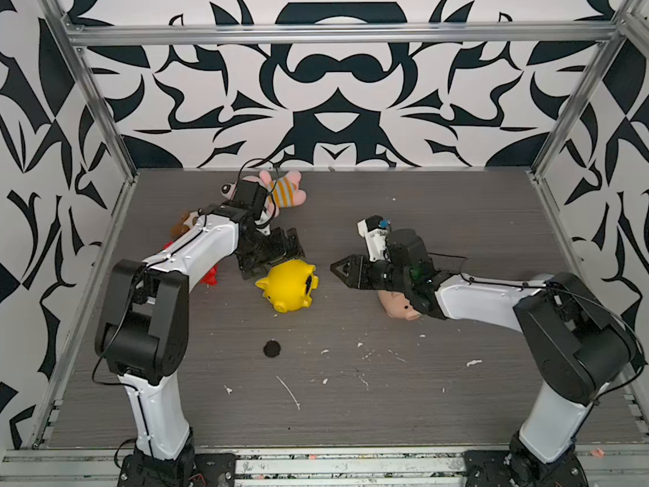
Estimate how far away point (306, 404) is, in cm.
83.7
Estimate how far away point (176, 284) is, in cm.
50.6
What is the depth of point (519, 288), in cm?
56.7
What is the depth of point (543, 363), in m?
0.52
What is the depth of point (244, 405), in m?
0.84
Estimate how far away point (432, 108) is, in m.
1.12
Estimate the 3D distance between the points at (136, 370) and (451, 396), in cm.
60.6
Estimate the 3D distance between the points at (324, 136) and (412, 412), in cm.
70.0
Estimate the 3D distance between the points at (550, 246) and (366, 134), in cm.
54.8
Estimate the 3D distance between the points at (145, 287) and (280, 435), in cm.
43.8
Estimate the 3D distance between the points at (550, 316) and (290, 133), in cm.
82.4
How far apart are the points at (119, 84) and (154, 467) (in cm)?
83.6
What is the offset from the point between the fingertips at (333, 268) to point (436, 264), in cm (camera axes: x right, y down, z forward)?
17.5, -2.7, -16.2
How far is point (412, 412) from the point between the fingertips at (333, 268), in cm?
31.6
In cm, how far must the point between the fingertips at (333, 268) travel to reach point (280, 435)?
33.3
